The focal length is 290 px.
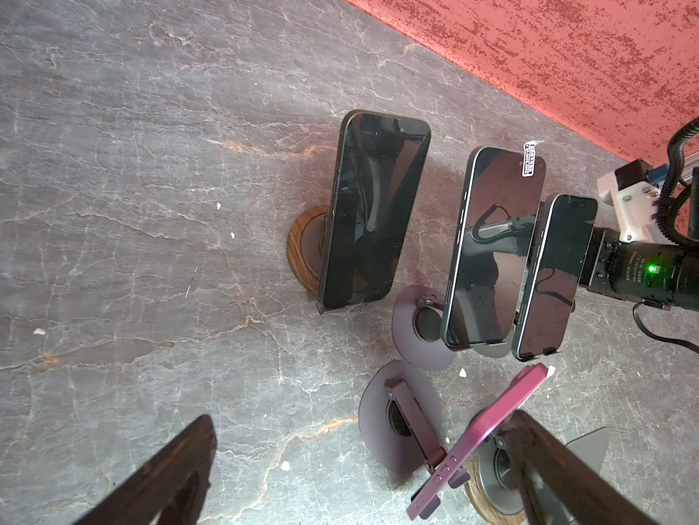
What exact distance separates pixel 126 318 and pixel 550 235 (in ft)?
1.128

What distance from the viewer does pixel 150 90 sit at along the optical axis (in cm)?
28.7

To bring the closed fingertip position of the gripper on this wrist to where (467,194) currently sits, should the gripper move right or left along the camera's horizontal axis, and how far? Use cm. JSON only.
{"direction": "right", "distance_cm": 8.2}

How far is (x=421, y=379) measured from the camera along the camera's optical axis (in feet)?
0.956

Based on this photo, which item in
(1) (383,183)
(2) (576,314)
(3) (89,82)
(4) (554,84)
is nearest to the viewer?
(1) (383,183)

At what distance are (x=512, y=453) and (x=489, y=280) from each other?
0.160m

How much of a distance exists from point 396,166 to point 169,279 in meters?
0.197

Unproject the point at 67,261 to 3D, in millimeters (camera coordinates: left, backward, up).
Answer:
(205, -223, 0)

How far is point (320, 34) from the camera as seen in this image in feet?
1.309

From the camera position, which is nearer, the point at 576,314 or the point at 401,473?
the point at 401,473

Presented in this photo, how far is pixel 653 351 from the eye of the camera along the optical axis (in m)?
0.446

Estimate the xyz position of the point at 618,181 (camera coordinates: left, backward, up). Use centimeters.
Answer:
(-31.5, -33.0, 8.8)

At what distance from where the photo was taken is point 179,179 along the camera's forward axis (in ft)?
0.887

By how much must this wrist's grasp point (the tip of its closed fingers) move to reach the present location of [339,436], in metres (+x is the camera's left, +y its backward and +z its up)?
(0.011, -0.155, -0.086)

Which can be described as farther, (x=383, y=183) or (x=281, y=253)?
(x=281, y=253)

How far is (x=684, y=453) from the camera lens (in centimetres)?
39.8

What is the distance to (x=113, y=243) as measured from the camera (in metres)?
0.237

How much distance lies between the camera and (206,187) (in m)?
0.277

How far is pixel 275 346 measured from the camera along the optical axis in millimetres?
255

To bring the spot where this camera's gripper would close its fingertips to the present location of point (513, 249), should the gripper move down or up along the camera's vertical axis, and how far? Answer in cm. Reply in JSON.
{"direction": "up", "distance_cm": 6.0}

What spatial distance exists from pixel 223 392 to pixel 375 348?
5.31 inches

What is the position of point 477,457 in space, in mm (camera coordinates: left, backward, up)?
(-125, -282, -177)

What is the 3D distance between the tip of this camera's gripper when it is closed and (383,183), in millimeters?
162

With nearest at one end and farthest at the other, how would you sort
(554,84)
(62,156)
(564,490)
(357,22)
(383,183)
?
1. (564,490)
2. (383,183)
3. (62,156)
4. (357,22)
5. (554,84)

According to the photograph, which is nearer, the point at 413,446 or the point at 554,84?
the point at 413,446

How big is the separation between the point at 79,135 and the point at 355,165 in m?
0.237

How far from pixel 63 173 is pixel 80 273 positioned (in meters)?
0.079
